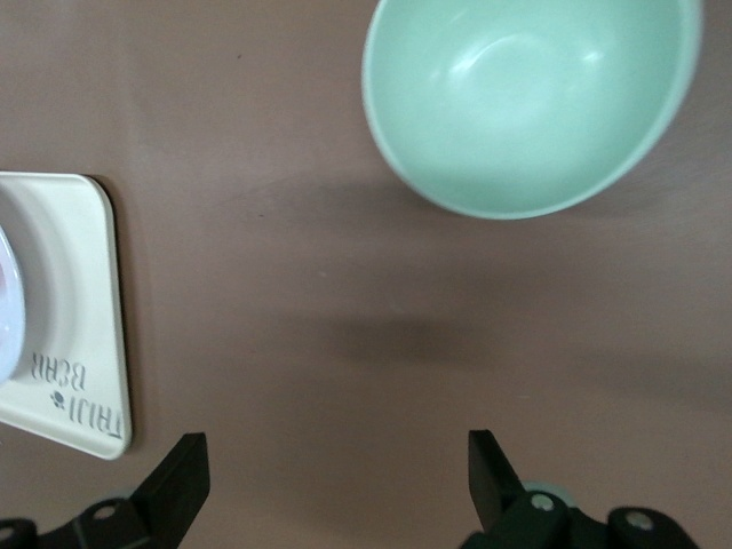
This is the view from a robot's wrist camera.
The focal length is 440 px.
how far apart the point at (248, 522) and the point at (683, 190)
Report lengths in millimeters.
402 millimeters.

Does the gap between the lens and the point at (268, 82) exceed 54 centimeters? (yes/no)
No.

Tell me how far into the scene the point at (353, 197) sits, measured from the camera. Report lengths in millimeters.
291 millimeters.

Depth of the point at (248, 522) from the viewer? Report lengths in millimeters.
382 millimeters.

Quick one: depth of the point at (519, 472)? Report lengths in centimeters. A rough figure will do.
28 centimeters.

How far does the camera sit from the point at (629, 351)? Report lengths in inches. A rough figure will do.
10 inches.

